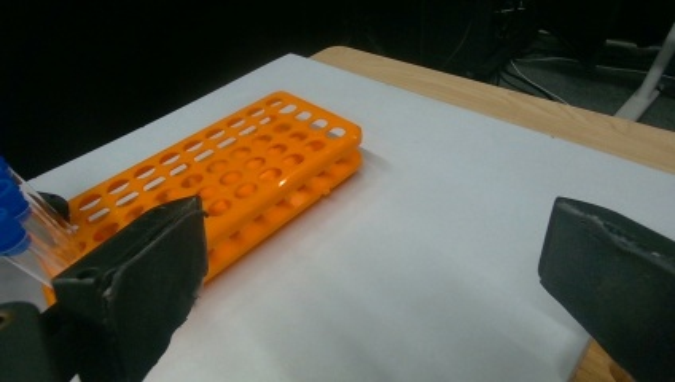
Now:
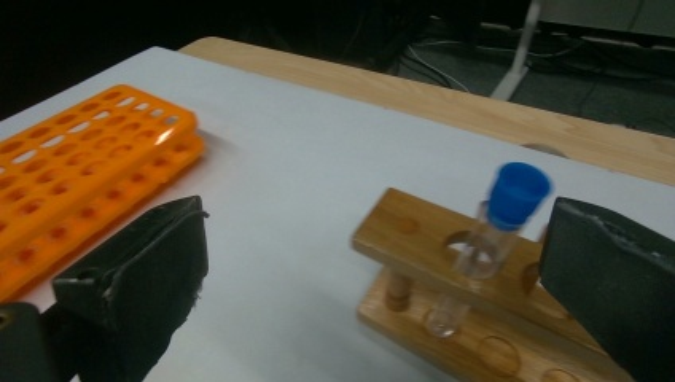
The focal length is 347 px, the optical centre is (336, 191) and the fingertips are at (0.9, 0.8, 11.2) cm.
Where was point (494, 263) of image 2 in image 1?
out of view
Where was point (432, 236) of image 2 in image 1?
out of view
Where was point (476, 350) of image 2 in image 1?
out of view
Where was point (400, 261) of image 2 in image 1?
out of view
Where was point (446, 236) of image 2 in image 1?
out of view
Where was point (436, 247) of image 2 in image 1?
out of view
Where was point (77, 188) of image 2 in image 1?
[258, 193]
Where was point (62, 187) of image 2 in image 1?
[245, 190]
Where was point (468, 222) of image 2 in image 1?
out of view
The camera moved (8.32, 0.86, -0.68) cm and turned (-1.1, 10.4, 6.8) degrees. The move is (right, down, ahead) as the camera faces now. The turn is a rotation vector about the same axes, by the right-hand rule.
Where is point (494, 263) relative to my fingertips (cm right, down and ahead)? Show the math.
Same point in image 1: out of view, so can't triangulate
Depth ≈ 12.9 cm
Right of the camera = (x - centre x) · depth / focal length = (494 - 336) · 12.9 / 347 = 5.9 cm
Down from the camera = (y - centre y) · depth / focal length = (263 - 191) · 12.9 / 347 = 2.7 cm
Offset = (right, down, depth) - fingertips = (5.9, 2.7, 12.9) - (0.9, 0.8, 11.2) = (5.0, 1.9, 1.7) cm
Would the fingertips close on that exact spot? no
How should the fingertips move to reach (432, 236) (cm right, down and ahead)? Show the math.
Same point in image 1: out of view, so can't triangulate
Depth ≈ 14.2 cm
Right of the camera = (x - centre x) · depth / focal length = (432 - 336) · 14.2 / 347 = 3.9 cm
Down from the camera = (y - centre y) · depth / focal length = (236 - 191) · 14.2 / 347 = 1.8 cm
Offset = (right, down, depth) - fingertips = (3.9, 1.8, 14.2) - (0.9, 0.8, 11.2) = (3.0, 1.0, 3.0) cm
Would the fingertips close on that exact spot? no
